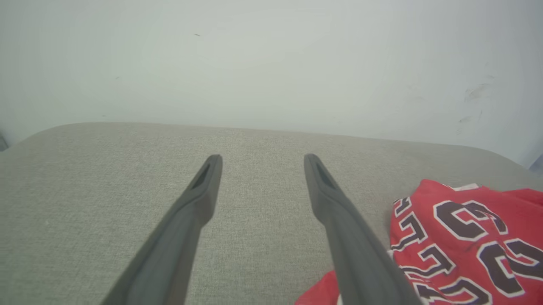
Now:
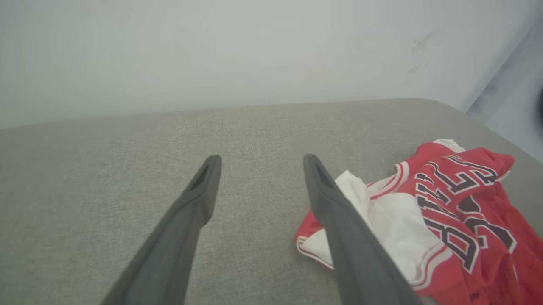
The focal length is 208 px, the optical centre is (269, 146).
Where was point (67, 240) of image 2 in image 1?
[142, 210]
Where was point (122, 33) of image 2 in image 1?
[203, 60]
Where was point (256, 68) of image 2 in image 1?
[308, 101]
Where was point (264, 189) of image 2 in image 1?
hidden
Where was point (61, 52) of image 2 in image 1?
[153, 69]
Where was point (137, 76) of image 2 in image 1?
[206, 96]
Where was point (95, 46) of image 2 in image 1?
[180, 68]
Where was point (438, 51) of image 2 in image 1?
[492, 103]
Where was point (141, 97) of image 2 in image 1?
[205, 114]
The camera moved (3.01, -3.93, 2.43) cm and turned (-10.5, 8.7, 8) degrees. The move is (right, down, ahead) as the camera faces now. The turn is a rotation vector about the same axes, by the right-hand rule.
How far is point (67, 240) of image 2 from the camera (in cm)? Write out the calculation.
Match in image 1: (142, 210)
Lens distortion: too large to triangulate
Depth by eye ≈ 18.8 cm
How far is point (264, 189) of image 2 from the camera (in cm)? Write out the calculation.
Match in image 1: hidden, so can't triangulate
Depth by eye ≈ 25.4 cm
